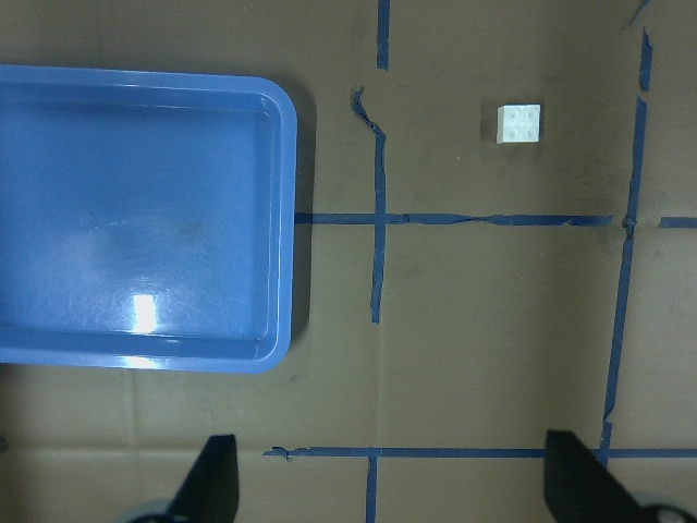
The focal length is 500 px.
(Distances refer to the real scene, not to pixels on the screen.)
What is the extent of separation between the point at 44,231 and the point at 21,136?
8.8 cm

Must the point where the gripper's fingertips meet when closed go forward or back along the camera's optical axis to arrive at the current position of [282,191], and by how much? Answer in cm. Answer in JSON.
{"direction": "forward", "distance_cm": 28.2}

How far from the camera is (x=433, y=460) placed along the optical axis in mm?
518

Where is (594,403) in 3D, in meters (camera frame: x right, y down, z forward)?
(0.242, 0.148, 0.509)

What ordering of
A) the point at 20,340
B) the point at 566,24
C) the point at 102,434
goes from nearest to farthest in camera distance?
1. the point at 566,24
2. the point at 20,340
3. the point at 102,434

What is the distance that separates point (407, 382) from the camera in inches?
19.83

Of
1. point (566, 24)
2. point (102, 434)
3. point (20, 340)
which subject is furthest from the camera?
point (102, 434)

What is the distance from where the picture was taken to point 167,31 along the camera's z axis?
44.6cm

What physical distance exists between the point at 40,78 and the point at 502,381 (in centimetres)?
50.4

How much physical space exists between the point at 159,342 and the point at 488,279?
1.061 feet

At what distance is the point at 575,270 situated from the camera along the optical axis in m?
0.49

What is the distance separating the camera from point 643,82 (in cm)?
45.6

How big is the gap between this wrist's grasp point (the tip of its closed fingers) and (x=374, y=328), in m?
0.33

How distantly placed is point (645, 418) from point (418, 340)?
0.816ft

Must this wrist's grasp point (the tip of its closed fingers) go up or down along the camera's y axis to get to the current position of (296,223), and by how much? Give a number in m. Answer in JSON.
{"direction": "up", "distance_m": 0.092}

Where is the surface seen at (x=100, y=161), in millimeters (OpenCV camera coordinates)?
(-234, -89, 463)

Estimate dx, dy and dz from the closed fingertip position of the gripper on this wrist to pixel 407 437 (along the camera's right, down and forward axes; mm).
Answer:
(43, 123, 354)

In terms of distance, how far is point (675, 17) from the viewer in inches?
17.59

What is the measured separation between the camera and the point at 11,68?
0.42 metres

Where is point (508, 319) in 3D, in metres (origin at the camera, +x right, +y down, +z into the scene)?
(0.150, 0.061, 0.493)

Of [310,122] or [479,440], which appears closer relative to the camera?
[310,122]

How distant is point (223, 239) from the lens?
476mm

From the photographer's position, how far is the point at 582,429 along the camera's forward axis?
1.686 feet

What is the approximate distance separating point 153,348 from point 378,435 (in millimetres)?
238

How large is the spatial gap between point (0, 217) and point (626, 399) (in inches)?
25.06

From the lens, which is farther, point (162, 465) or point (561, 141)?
point (162, 465)

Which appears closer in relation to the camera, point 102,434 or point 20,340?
point 20,340
